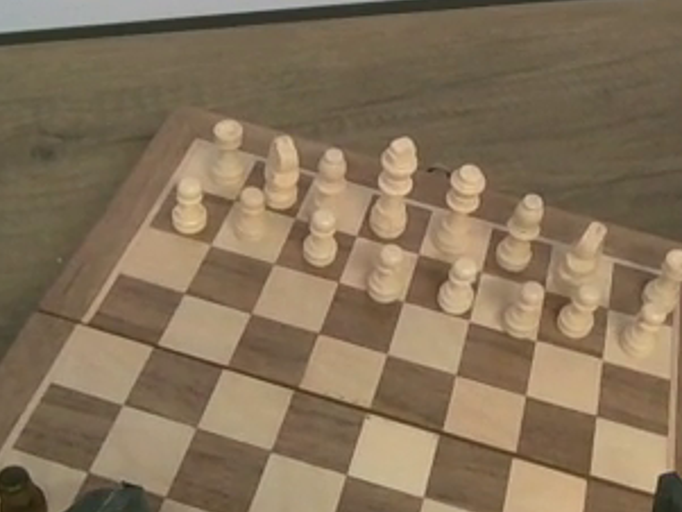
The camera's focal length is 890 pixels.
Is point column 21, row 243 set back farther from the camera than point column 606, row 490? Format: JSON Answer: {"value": true}
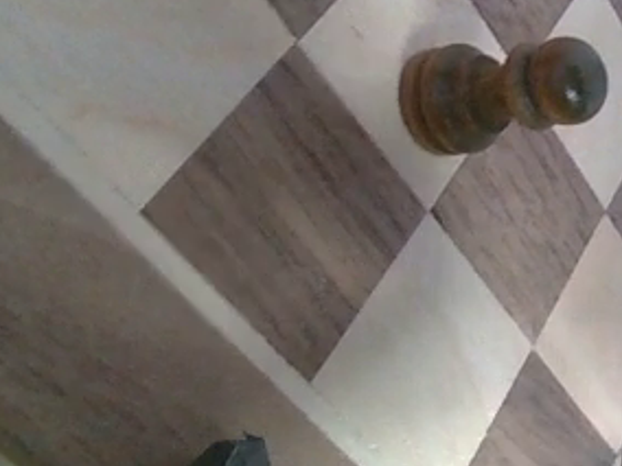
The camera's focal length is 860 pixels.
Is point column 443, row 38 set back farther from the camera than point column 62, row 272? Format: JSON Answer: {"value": true}
